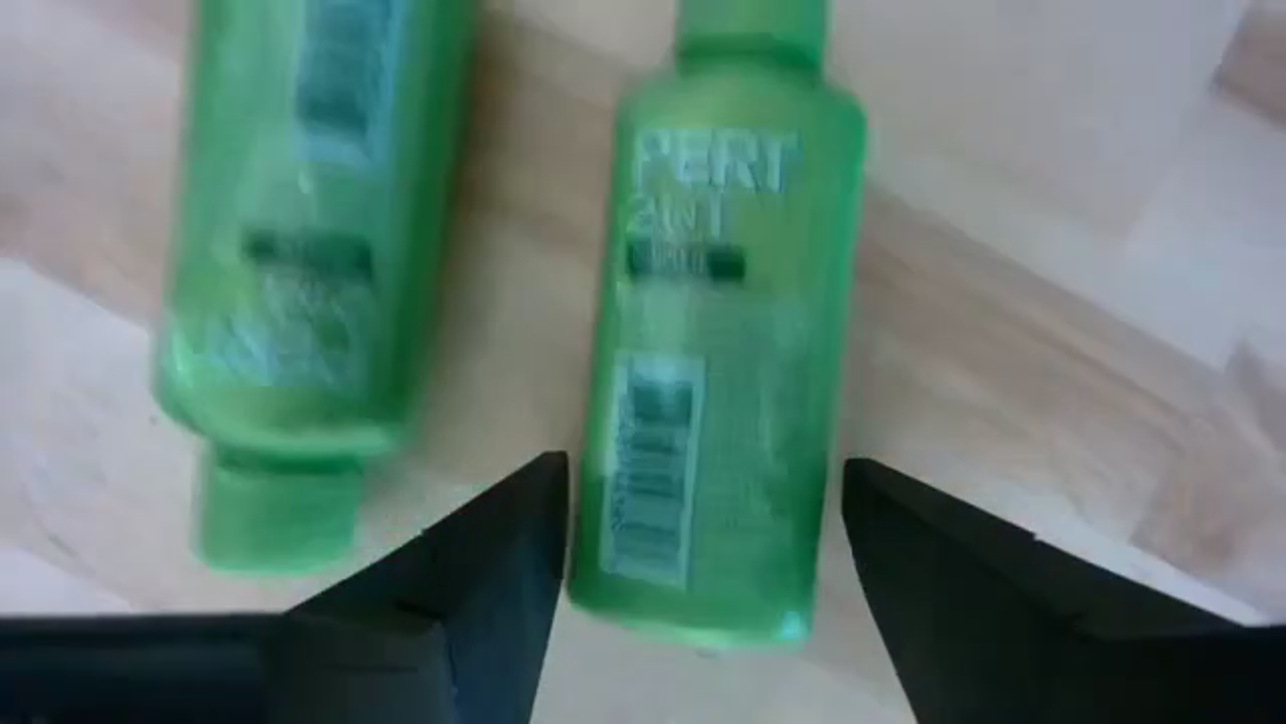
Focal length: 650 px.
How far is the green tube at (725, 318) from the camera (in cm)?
9.1
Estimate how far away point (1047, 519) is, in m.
0.114
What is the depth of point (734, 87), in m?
0.089
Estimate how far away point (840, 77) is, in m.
0.113
